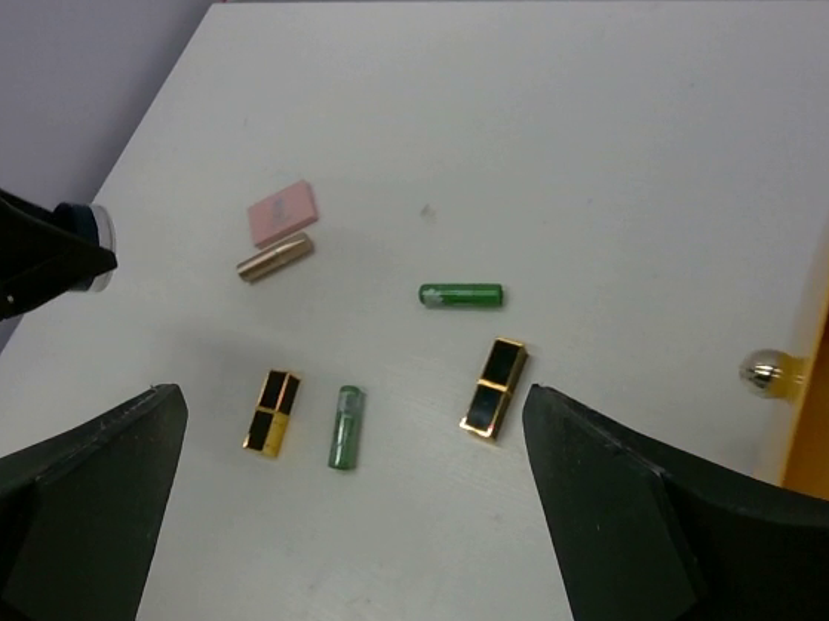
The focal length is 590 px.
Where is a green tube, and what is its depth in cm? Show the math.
Position in the image: (343, 429)
Edges: (341, 470), (354, 385)
Apparent span = sqrt((354 - 341)^2 + (470 - 385)^2) = 86 px
Physical span: about 7.0 cm
Distance = focal length * physical span / apparent span = 590 * 7.0 / 86 = 48.0 cm
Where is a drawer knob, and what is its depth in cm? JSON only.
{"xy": [768, 371], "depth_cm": 25.7}
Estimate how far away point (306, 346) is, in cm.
54.1
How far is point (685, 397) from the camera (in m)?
0.392
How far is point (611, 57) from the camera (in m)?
0.521
